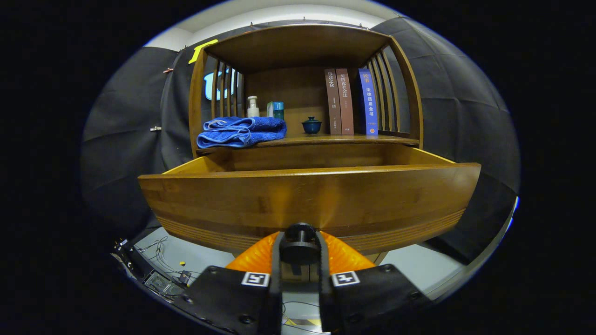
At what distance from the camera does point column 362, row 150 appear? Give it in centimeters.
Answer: 41.1 centimeters
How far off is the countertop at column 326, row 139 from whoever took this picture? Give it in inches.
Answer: 11.2 inches
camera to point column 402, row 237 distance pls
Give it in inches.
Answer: 5.7 inches
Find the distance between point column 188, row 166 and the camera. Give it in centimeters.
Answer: 24.9 centimeters
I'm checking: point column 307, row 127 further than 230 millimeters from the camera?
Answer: yes
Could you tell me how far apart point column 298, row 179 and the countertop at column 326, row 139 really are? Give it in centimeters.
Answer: 18.5 centimeters
